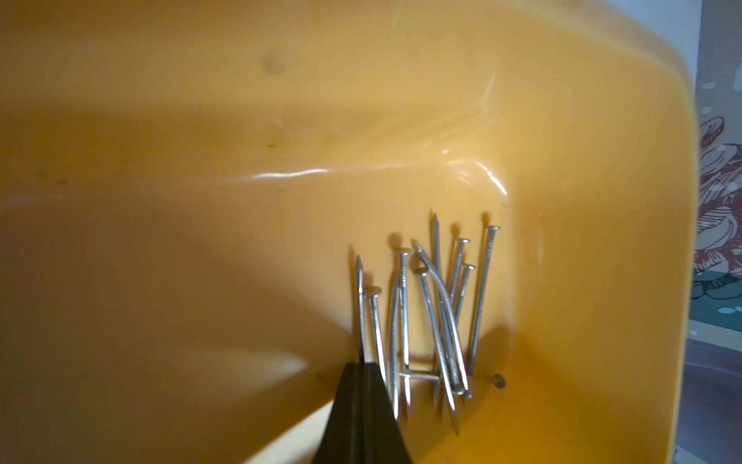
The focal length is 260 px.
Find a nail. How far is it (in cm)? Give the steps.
Location: (490, 229)
Opposite edges: (468, 364), (492, 226)
Apparent span = √((492 - 468)² + (364 - 226)²) = 140 px
Real span ≈ 6.5 cm
Depth = focal length × real span / apparent span = 260 × 6.5 / 140 = 12.1 cm
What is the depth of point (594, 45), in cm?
8.0
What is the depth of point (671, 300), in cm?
8.9
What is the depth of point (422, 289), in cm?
10.9
